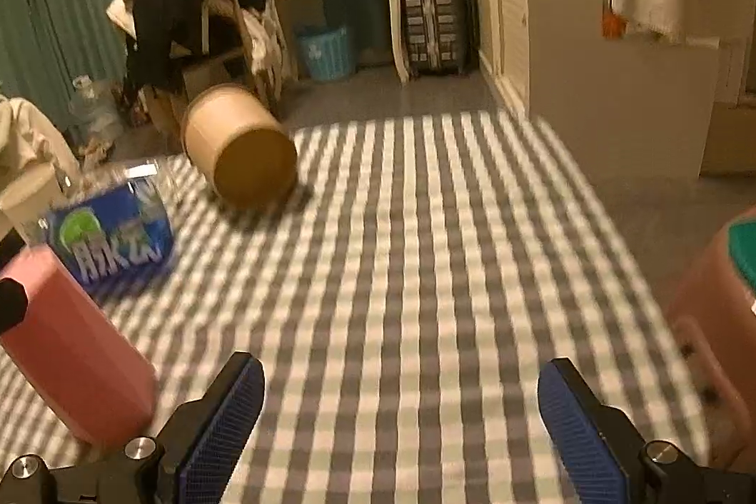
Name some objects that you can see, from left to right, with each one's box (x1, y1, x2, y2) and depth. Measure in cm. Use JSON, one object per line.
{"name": "blue tissue pack", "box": [46, 176, 173, 286], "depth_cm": 26.1}
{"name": "brown cylindrical container", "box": [181, 85, 297, 208], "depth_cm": 30.8}
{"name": "blue trash bin", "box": [296, 25, 356, 81], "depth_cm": 222.3}

